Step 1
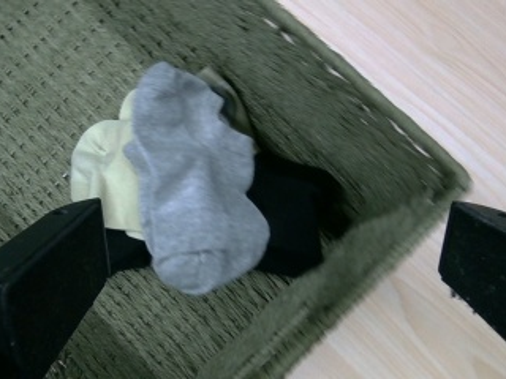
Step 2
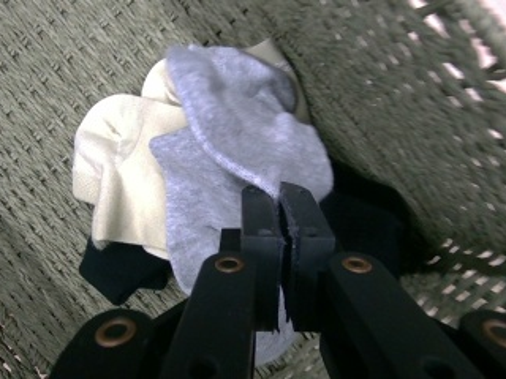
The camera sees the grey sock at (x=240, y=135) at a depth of 0.151 meters.
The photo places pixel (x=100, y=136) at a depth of 0.199 meters.
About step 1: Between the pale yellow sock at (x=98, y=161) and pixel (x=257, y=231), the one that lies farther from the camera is the pale yellow sock at (x=98, y=161).
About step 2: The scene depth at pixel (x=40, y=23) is 0.211 meters.
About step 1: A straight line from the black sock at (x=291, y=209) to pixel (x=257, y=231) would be 0.027 meters long.
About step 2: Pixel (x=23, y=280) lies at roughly 0.213 meters from the camera.
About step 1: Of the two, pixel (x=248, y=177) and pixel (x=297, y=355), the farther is pixel (x=248, y=177).
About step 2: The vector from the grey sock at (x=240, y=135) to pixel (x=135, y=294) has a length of 0.131 meters.
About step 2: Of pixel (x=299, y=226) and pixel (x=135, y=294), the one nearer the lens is pixel (x=299, y=226).
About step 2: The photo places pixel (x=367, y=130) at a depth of 0.207 meters.
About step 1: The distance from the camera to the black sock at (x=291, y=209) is 0.218 meters.
